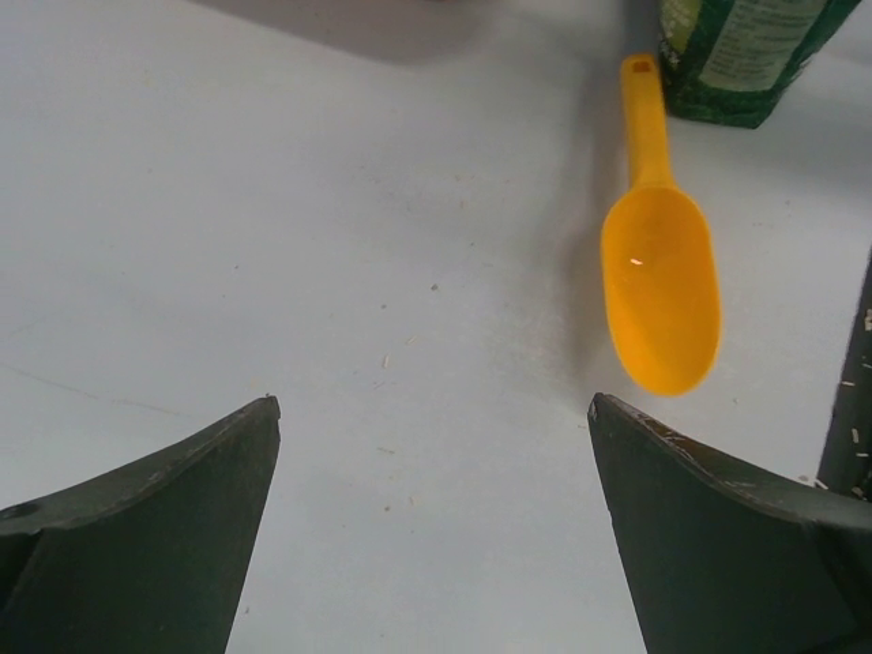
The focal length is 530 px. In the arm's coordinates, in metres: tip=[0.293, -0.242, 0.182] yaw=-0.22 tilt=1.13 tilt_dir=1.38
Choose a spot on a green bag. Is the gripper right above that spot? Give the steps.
Green bag: at (730, 53)
Going straight down, the gripper lands at: (460, 425)
Gap right in the image ≈ 0.165 m
Gap up in the image ≈ 0.211 m
Image right, in the arm's axes = (cos(yaw), sin(yaw)) = (cos(-0.22), sin(-0.22)) = (0.976, -0.218)
Image up, in the arm's axes = (-sin(yaw), cos(yaw)) = (0.218, 0.976)
Move = gap right * image right + gap up * image up = 0.165 * (0.976, -0.218) + 0.211 * (0.218, 0.976) = (0.207, 0.170) m
Target = tip + move = (0.293, -0.242) + (0.207, 0.170) = (0.500, -0.072) m
Distance to move = sqrt(0.207^2 + 0.170^2) = 0.268 m
Lined up (within 0.02 m)? 0.268 >= 0.02, so no
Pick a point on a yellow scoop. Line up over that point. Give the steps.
Yellow scoop: at (658, 259)
Going straight down, the gripper lands at: (460, 425)
Gap right in the image ≈ 0.119 m
Gap up in the image ≈ 0.092 m
Image right, in the arm's axes = (cos(yaw), sin(yaw)) = (cos(-0.22), sin(-0.22)) = (0.976, -0.218)
Image up, in the arm's axes = (-sin(yaw), cos(yaw)) = (0.218, 0.976)
Move = gap right * image right + gap up * image up = 0.119 * (0.976, -0.218) + 0.092 * (0.218, 0.976) = (0.136, 0.064) m
Target = tip + move = (0.293, -0.242) + (0.136, 0.064) = (0.429, -0.178) m
Distance to move = sqrt(0.136^2 + 0.064^2) = 0.150 m
Lined up before the move (within 0.02 m)? 0.150 >= 0.02, so no
